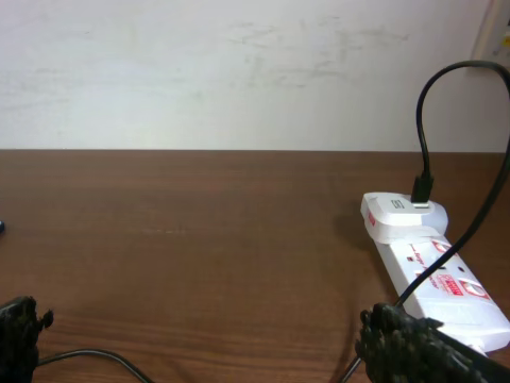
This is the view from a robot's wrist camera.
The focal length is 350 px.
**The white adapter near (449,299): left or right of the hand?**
right

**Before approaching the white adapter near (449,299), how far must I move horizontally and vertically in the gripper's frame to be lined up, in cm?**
right 20.1cm; down 12.8cm

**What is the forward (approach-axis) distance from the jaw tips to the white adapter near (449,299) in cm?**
14.9cm

